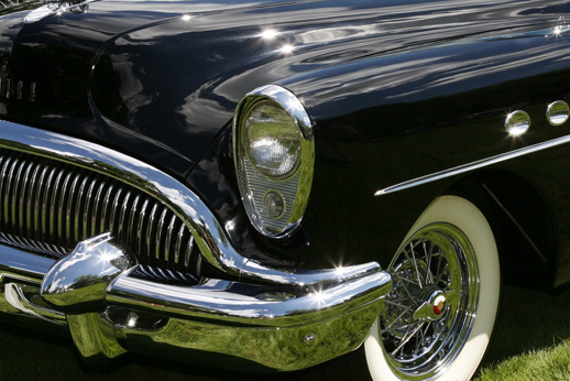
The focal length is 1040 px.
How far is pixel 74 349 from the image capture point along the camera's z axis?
9.27 feet

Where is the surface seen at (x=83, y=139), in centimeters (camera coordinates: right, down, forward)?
(-53, -14, 283)

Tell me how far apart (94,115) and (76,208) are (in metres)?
0.26

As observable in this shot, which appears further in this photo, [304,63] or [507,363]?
[507,363]

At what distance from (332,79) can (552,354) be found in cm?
141

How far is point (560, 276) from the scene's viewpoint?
3.28 metres

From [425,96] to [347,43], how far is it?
13.7 inches

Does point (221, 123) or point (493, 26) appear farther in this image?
point (493, 26)

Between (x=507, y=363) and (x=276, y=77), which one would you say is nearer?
(x=276, y=77)

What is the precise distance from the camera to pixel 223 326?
2526mm

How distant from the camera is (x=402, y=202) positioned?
274 centimetres

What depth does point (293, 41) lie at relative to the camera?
3007 mm

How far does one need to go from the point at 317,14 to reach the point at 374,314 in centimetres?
104

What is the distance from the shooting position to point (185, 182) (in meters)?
2.63

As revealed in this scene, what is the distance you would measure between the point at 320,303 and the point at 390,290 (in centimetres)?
24

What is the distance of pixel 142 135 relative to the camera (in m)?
2.74

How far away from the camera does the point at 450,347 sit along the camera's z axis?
129 inches

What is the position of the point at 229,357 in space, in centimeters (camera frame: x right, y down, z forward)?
(-13, 40, 259)

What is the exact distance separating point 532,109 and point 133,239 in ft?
3.98

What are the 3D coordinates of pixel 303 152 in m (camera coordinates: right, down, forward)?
(0.05, -0.09, 2.53)

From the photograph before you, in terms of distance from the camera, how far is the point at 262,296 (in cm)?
252
